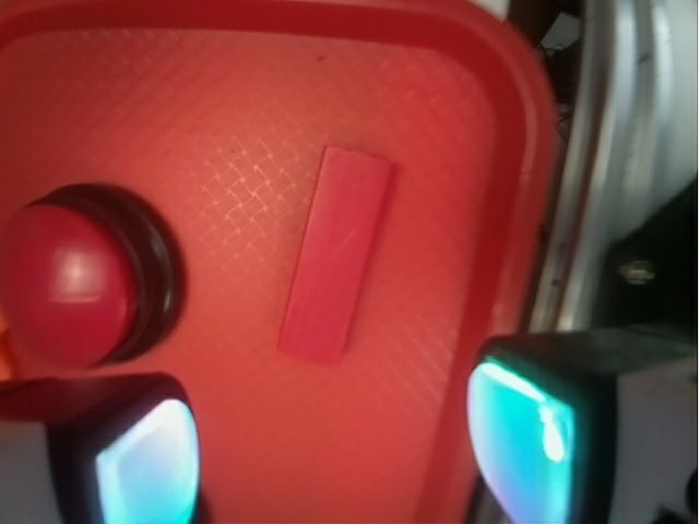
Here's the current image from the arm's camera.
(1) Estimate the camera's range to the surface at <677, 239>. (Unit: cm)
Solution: 11.8 centimeters.
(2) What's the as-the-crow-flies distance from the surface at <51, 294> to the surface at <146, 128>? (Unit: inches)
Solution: 3.2 inches.
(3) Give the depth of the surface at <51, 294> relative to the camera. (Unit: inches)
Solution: 5.5 inches.
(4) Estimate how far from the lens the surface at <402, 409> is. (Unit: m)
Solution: 0.172 meters.
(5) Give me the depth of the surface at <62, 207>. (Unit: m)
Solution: 0.139 meters.
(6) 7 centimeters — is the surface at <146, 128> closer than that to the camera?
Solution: No.
